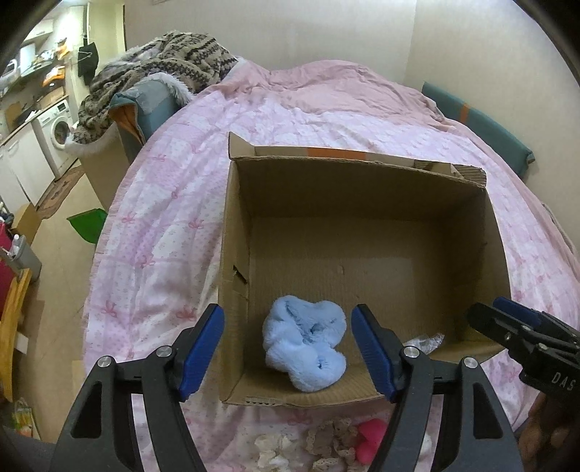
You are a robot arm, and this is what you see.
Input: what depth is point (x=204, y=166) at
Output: 39 centimetres
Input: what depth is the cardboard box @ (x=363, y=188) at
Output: 21 centimetres
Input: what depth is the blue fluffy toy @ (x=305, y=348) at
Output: 15 centimetres
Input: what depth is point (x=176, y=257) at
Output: 27 centimetres
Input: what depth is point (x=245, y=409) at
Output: 17 centimetres
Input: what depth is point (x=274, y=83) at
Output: 105 centimetres
